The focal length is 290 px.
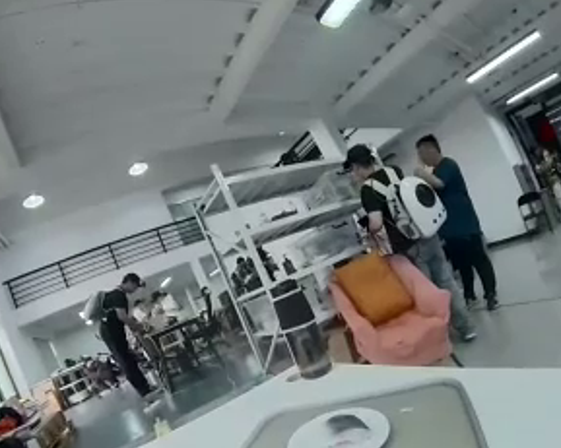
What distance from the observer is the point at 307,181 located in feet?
10.276

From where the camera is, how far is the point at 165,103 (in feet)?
8.627

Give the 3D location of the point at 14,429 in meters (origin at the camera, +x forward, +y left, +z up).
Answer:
(1.343, 2.178, -1.592)

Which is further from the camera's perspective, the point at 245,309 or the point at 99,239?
the point at 99,239

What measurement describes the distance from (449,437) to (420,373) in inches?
8.46

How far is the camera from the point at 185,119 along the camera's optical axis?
289.2cm

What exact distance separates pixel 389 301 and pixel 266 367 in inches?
44.12

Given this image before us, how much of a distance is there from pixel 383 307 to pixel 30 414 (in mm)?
3287

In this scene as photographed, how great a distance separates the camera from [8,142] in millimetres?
1584

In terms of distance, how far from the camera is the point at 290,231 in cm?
288.6

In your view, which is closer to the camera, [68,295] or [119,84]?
[119,84]

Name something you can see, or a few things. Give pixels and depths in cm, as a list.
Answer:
- plate (338,437): 36.4 cm

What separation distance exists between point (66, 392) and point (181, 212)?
4.116 m

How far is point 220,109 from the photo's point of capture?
9.684ft

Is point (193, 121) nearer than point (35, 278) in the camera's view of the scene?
Yes

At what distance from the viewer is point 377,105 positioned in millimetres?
4619

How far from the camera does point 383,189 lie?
228.1 cm

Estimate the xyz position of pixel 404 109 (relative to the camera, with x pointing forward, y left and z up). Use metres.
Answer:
(5.129, -2.107, 1.974)
